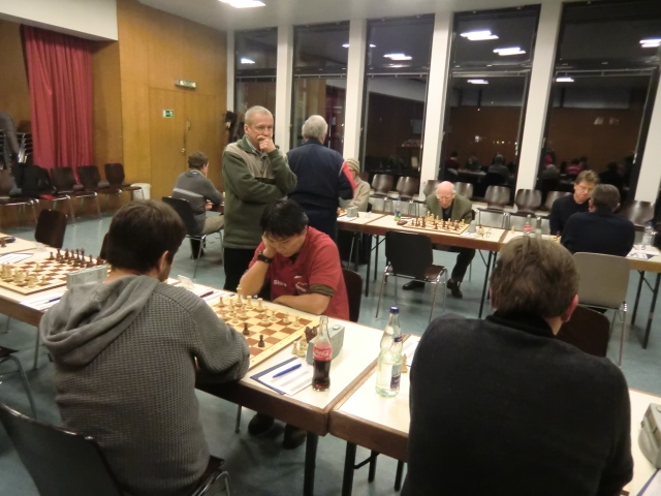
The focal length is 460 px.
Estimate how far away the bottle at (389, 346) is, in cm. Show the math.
Opposite edges: (397, 306), (385, 396)
Real size ≈ 28.5 cm
Size in pixels = √((397 - 385)² + (396 - 306)²) = 91 px
Depth = focal length · real size / size in pixels = 460 · 28.5 / 91 = 144.1 cm
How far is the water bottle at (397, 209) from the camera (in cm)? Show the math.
Opposite edges: (397, 199), (397, 221)
Real size ≈ 23.1 cm
Size in pixels = 221 - 199 = 22 px
Depth = focal length · real size / size in pixels = 460 · 23.1 / 22 = 483.0 cm
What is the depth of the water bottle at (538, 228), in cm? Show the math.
Opposite edges: (538, 216), (537, 237)
Real size ≈ 19.9 cm
Size in pixels = √((538 - 537)² + (237 - 216)²) = 21 px
Depth = focal length · real size / size in pixels = 460 · 19.9 / 21 = 435.9 cm
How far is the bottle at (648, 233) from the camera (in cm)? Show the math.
Opposite edges: (650, 221), (646, 245)
Real size ≈ 21.7 cm
Size in pixels = √((650 - 646)² + (245 - 221)²) = 24 px
Depth = focal length · real size / size in pixels = 460 · 21.7 / 24 = 415.9 cm
